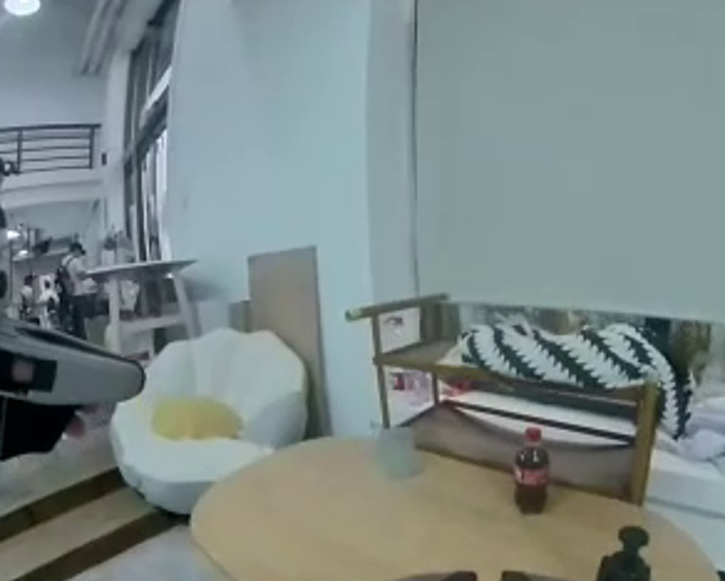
Depth comparison of point 544,418 and point 314,180: the farther is point 314,180.
Measured in 3D, the distance from point 314,180 to point 544,418 is 129 cm.
Point 316,405 sits 173 cm from the camera.
Along the camera's viewing axis, point 204,122 is 259 cm out.
In terms of distance to the camera, between point 448,405 and point 274,172 the larger belongs to point 274,172.
The Euclidean distance from point 316,405 to point 204,122 measures 202 cm.
From where the picture was taken, point 306,130 is about 168 cm away.
